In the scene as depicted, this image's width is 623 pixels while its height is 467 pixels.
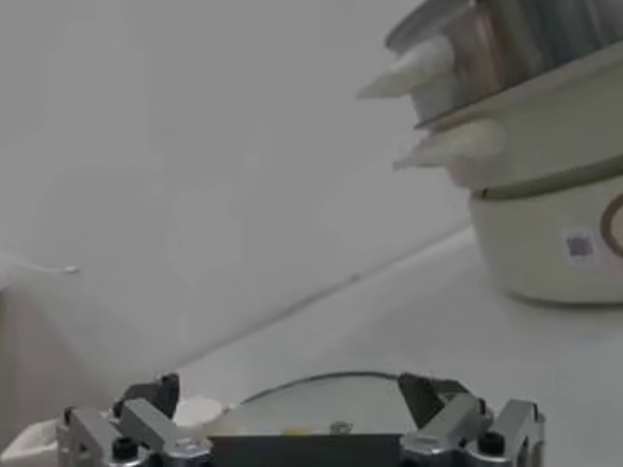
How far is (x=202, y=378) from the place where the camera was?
0.630 meters

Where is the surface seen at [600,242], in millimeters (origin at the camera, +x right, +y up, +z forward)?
(171, -6, 344)

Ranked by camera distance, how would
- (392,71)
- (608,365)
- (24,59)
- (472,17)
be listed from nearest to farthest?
(608,365) < (472,17) < (392,71) < (24,59)

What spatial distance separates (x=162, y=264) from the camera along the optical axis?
0.720 meters

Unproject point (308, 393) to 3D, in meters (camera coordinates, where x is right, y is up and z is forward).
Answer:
(-0.004, -0.133, 0.454)

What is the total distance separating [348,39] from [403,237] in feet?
0.858

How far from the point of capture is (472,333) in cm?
43.7

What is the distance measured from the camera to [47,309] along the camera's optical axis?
716mm

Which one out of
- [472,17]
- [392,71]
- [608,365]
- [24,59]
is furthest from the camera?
[24,59]

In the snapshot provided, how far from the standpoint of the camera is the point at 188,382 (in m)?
0.639

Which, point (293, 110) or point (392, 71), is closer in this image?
point (392, 71)

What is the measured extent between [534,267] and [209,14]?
1.673 ft

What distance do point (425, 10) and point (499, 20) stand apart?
54 millimetres

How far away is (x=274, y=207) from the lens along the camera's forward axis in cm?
72.3

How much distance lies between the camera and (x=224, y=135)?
0.709 metres

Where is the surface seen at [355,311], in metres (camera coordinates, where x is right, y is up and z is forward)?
(0.047, -0.087, 0.616)

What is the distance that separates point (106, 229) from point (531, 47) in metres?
0.560

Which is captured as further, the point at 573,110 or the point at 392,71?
the point at 392,71

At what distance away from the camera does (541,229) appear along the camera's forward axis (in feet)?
1.224

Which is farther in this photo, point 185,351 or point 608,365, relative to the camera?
point 185,351

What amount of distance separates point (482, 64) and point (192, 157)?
1.454 feet

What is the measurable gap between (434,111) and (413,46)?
0.153ft

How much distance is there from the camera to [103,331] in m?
0.724
